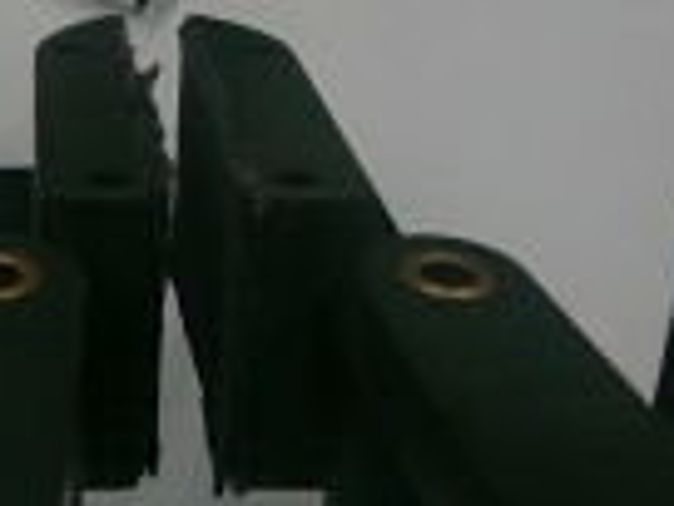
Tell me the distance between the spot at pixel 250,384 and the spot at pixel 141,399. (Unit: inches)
Approximately 0.3 in.

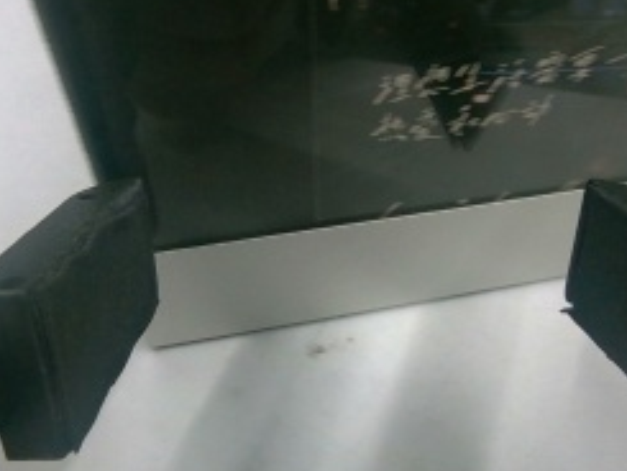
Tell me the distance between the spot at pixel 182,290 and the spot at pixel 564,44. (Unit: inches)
Approximately 3.2 in.

